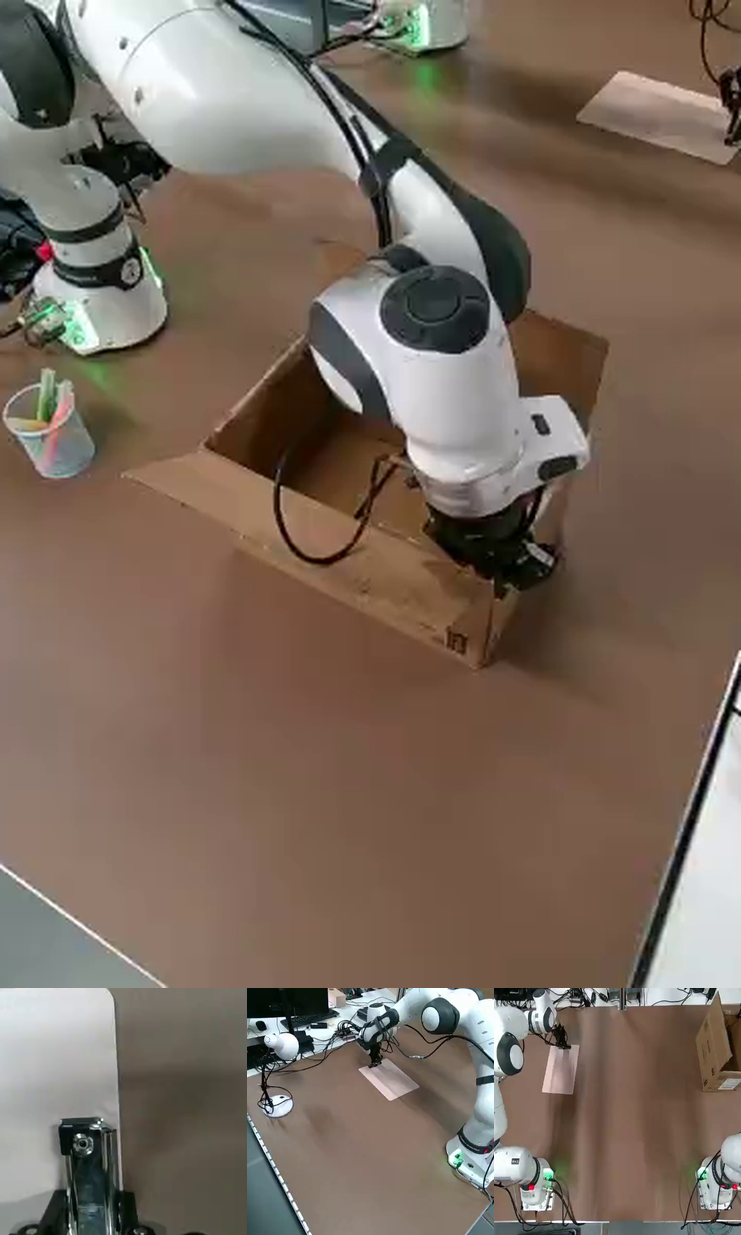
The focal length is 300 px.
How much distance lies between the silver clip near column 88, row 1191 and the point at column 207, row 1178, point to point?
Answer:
roughly 0.061 m
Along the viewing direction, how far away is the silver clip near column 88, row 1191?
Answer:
roughly 0.144 m
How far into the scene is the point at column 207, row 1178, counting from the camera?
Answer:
roughly 0.156 m
